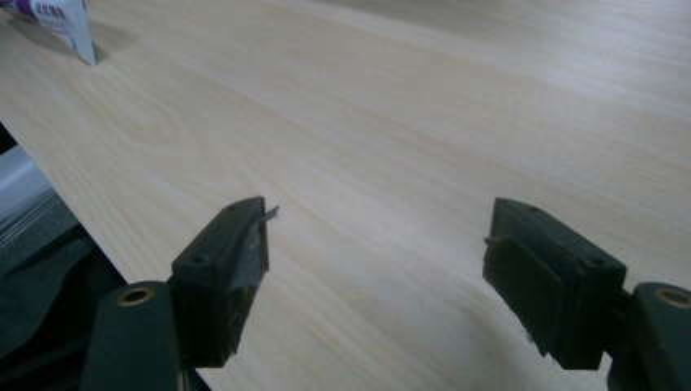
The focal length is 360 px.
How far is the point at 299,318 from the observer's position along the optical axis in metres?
0.13

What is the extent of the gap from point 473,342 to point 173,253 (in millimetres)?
128

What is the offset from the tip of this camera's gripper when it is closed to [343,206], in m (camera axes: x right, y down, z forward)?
(-0.010, -0.002, 0.042)

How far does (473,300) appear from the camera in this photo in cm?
12.2

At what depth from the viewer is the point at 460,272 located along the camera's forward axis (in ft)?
0.42

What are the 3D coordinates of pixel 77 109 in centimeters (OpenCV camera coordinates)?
(-18.1, -5.8, 23.8)

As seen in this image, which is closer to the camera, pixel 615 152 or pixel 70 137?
pixel 615 152

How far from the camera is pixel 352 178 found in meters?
0.16

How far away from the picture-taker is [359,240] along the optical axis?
0.471ft

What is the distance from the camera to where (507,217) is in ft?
0.29

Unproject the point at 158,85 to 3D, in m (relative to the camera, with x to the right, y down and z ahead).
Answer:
(-0.124, -0.073, 0.235)

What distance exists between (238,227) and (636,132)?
0.16 metres

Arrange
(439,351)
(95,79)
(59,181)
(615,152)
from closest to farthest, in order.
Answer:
1. (439,351)
2. (615,152)
3. (59,181)
4. (95,79)

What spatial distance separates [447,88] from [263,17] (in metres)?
0.15

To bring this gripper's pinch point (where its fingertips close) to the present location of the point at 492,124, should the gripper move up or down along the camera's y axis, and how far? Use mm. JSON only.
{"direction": "up", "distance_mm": 39}

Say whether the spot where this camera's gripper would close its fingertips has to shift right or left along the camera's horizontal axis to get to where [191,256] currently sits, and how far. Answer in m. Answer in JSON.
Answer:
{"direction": "left", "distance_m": 0.038}

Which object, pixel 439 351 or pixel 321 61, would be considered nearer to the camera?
pixel 439 351

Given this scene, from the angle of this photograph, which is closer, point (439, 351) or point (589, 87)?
point (439, 351)

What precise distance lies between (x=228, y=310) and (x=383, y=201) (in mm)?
93

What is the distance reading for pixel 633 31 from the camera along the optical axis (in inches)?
6.87

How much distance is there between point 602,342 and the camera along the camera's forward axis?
6.8 cm

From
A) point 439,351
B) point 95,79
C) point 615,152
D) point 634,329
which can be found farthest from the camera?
point 95,79

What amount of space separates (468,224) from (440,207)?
0.041 feet

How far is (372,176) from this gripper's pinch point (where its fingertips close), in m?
0.05

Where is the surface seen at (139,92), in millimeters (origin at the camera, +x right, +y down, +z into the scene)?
(-137, -69, 235)

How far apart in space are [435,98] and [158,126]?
0.525 feet

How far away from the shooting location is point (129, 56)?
264 millimetres
